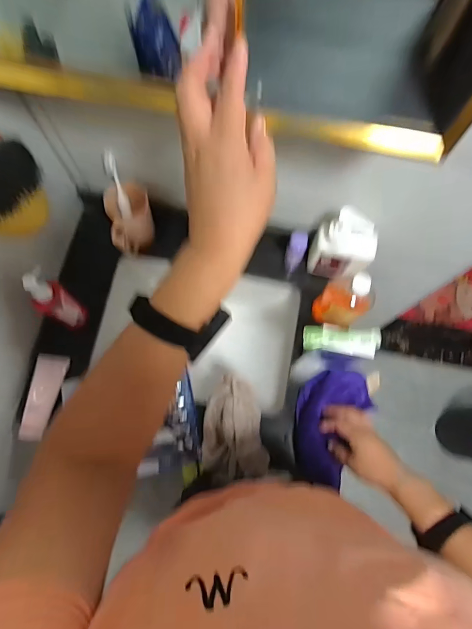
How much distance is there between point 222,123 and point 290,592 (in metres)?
0.33

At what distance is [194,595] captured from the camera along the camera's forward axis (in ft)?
0.69

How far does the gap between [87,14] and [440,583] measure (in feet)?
3.19

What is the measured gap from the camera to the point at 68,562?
0.791 ft

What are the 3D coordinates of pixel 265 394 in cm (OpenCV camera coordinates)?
(6.8, 18.5, 82.9)

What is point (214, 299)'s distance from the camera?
331 mm

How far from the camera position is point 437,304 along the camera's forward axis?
1.58 metres

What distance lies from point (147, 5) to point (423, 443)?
1668 millimetres

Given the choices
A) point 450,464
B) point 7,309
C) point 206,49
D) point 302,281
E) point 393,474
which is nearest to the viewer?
point 206,49

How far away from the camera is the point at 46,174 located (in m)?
0.65

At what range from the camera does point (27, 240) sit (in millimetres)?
628

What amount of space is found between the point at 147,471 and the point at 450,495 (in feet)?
4.26

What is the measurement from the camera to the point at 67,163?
27.08 inches

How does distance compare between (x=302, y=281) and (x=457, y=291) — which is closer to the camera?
(x=302, y=281)

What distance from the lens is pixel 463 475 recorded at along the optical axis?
138.7 centimetres

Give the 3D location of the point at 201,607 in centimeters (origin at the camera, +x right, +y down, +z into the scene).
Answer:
(-1.9, 16.5, 20.0)

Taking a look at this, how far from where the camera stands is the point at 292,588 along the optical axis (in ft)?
0.71

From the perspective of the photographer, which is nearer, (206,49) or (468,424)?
(206,49)

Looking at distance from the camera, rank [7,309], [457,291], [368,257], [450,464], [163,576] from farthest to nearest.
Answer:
[457,291]
[450,464]
[368,257]
[7,309]
[163,576]

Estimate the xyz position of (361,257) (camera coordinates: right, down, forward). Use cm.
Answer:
(23.8, -10.7, 69.3)

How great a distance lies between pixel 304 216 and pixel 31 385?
1.980ft

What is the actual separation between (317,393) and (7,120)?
661 millimetres

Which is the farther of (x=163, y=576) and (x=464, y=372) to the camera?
(x=464, y=372)
